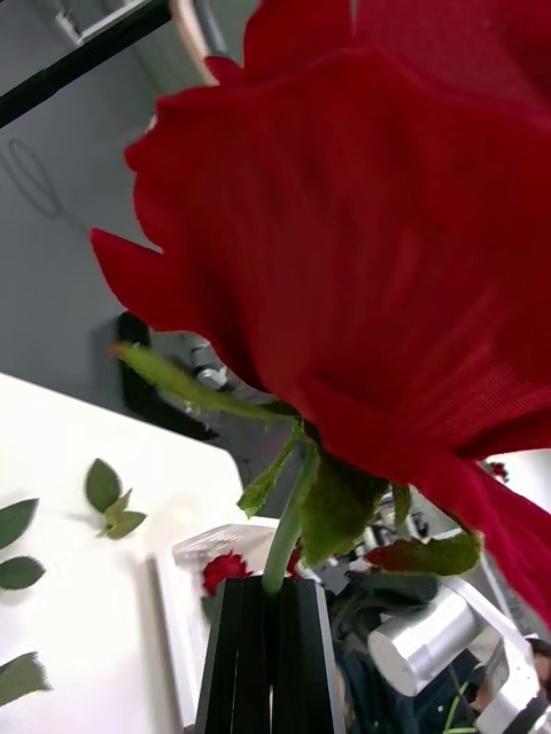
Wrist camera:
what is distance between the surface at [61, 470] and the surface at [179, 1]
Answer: Somewhere around 91.8 centimetres.
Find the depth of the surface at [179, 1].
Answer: The surface at [179, 1] sits about 87.9 centimetres away.
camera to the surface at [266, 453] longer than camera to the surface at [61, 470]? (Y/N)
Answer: Y.
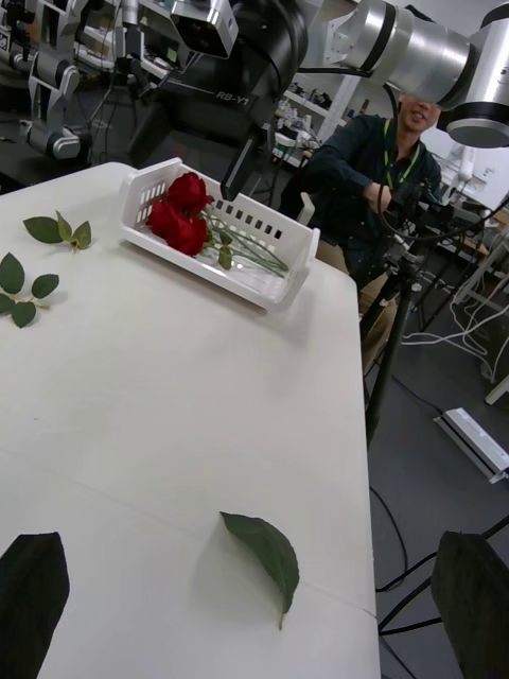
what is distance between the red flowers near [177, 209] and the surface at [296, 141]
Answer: Somewhere around 226.9 centimetres.
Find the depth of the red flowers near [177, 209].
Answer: The red flowers near [177, 209] sits about 84.1 centimetres away.
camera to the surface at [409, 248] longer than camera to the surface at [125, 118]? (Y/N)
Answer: N.
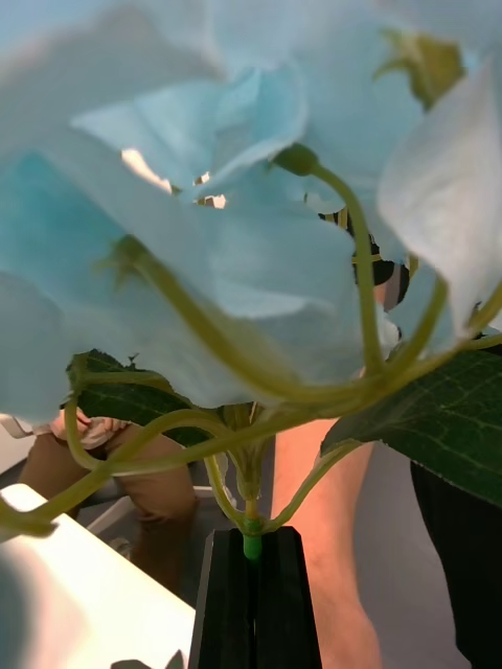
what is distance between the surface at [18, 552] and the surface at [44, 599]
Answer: Somewhere around 13.8 centimetres.
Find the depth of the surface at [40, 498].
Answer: The surface at [40, 498] sits about 84.7 centimetres away.
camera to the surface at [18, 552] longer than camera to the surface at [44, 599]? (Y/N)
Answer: Y.
